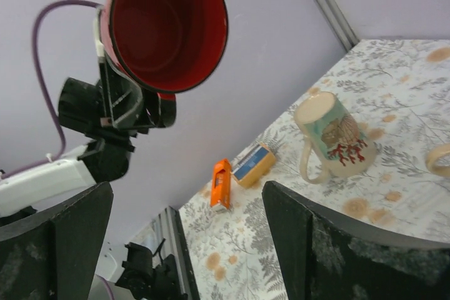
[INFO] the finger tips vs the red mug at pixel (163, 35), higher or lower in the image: lower
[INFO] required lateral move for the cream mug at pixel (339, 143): right
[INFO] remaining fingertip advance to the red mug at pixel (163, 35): 16.2 centimeters
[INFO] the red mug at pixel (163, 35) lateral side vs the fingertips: left
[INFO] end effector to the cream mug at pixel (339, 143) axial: 21.7 centimeters
